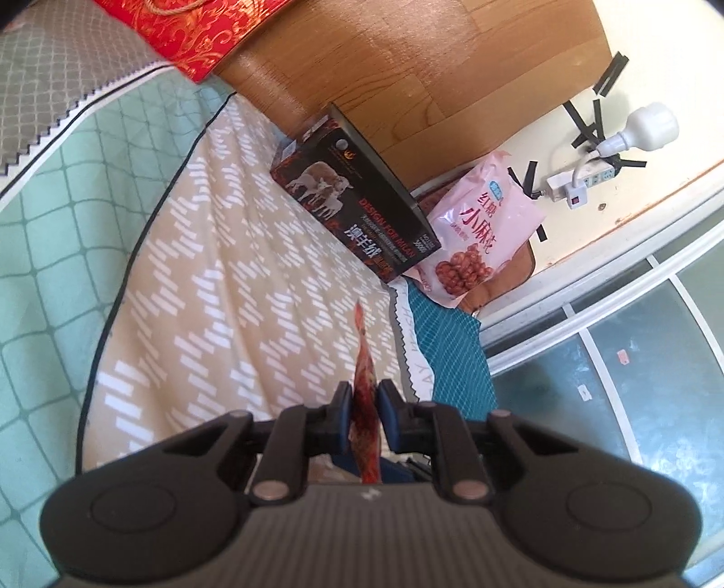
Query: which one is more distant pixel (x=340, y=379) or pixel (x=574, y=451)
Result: It would be pixel (x=340, y=379).
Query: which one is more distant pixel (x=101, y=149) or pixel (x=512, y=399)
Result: It would be pixel (x=512, y=399).
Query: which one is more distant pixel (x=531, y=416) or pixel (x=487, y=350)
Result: It would be pixel (x=487, y=350).
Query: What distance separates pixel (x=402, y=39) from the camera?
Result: Around 13 in.
